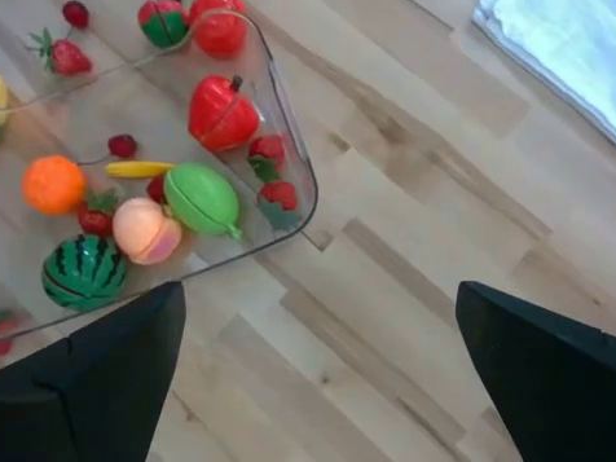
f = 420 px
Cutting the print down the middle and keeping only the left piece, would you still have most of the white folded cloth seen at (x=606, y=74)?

no

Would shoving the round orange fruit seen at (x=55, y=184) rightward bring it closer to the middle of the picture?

yes

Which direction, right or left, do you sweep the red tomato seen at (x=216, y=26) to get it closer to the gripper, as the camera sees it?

right

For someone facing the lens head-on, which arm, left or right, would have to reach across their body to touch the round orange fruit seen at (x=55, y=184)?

left

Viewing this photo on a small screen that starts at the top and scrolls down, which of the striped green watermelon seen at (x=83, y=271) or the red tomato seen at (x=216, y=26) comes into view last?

the striped green watermelon

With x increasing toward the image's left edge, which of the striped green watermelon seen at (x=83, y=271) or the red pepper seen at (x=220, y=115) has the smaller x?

the red pepper

